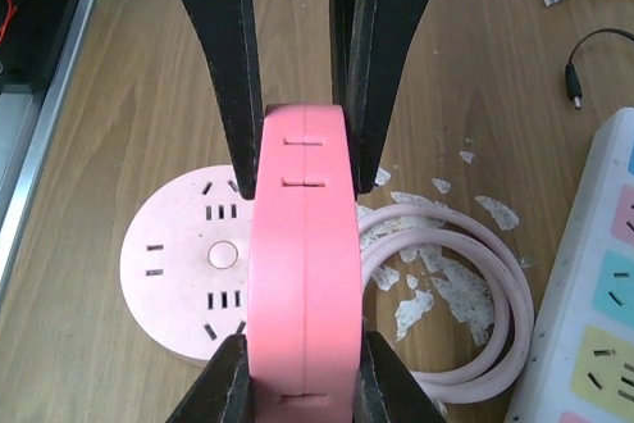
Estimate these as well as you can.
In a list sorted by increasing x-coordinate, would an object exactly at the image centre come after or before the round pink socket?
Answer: After.
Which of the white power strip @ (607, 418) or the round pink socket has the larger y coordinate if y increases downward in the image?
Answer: The white power strip.
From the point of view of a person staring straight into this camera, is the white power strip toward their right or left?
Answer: Left.
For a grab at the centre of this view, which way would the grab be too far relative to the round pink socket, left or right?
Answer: Right.
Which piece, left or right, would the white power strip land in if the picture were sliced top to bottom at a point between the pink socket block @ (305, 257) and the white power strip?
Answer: Right.
